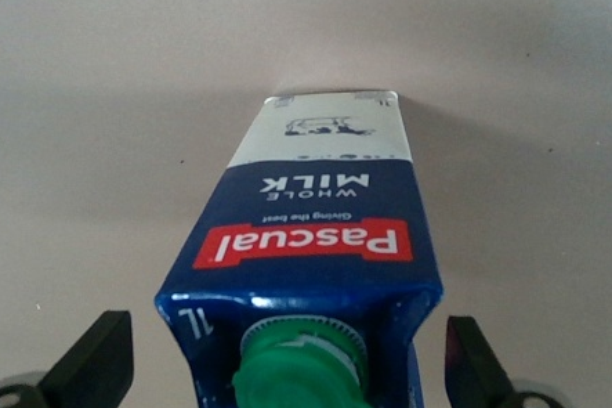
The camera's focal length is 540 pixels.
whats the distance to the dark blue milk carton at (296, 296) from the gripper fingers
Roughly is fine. 0.05 m.
